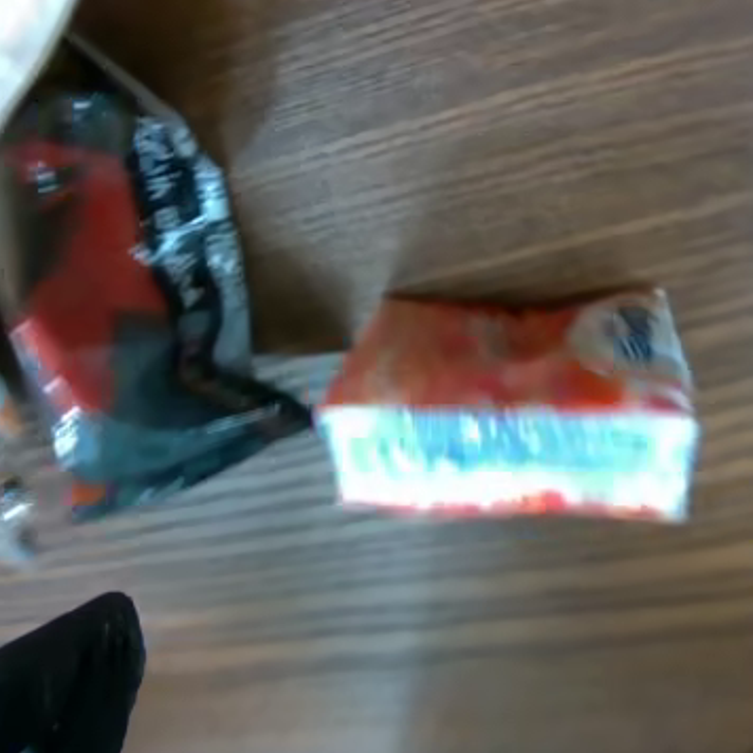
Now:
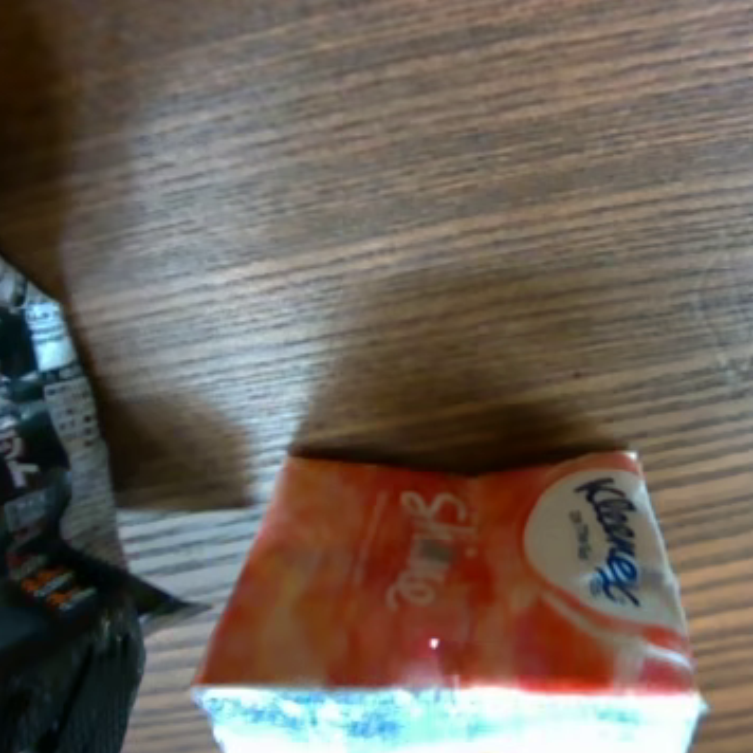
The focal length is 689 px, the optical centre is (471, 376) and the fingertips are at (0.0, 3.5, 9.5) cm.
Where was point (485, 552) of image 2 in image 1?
[534, 343]
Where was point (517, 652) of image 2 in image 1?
[552, 390]
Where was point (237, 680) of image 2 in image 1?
[349, 402]
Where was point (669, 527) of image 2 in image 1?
[698, 367]
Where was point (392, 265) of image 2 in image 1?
[463, 129]
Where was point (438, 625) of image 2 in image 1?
[495, 377]
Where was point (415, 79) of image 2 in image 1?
out of view
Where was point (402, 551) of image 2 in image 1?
[471, 343]
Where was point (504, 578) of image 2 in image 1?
[547, 355]
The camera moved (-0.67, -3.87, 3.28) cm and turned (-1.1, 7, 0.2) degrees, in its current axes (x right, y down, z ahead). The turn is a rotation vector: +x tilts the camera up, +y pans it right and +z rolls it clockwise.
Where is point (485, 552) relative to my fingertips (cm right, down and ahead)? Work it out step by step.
In image 1: (534, 343)
Lens distortion: small
Corrected for the turn = (534, 343) rotated by (1.1, -7, -0.2) degrees = (450, 330)
Disparity in y = 330 - 552 = -222 px
Pixels from centre = 330 - 376 = -46 px
Depth = (focal length * move down - pixels from centre * move ahead) / disparity = (689 * (-3.87) - (-46) * 3.28) / (-222) = (-2666.43 - (-150.88)) / (-222) = -2515.55 / (-222) = 11.3 cm
Right of the camera = (x - centre x) * depth / focal length = (485 - 471) * 11.3 / 689 = 0.2 cm
Down from the camera = (y - centre y) * depth / focal length = (552 - 376) * 11.3 / 689 = 2.9 cm
From the fingertips = (right, down, depth) - fingertips = (0.2, 2.9, 11.3) - (0.0, 3.5, 9.5) = (0.2, -0.6, 1.8) cm
If I closed now, would that point be between the fingertips? no
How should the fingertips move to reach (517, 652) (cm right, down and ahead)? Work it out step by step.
In image 1: (552, 390)
Lens distortion: small
Corrected for the turn = (552, 390) rotated by (1.1, -7, -0.2) degrees = (467, 377)
Disparity in y = 377 - 652 = -275 px
Pixels from centre = 377 - 376 = 1 px
Depth = (focal length * move down - pixels from centre * move ahead) / disparity = (689 * (-3.87) - 1 * 3.28) / (-275) = (-2666.43 - 3.28) / (-275) = -2669.71 / (-275) = 9.7 cm
Right of the camera = (x - centre x) * depth / focal length = (517 - 471) * 9.7 / 689 = 0.6 cm
Down from the camera = (y - centre y) * depth / focal length = (652 - 376) * 9.7 / 689 = 3.9 cm
From the fingertips = (right, down, depth) - fingertips = (0.6, 3.9, 9.7) - (0.0, 3.5, 9.5) = (0.6, 0.4, 0.2) cm
If I closed now, would that point be between the fingertips? yes
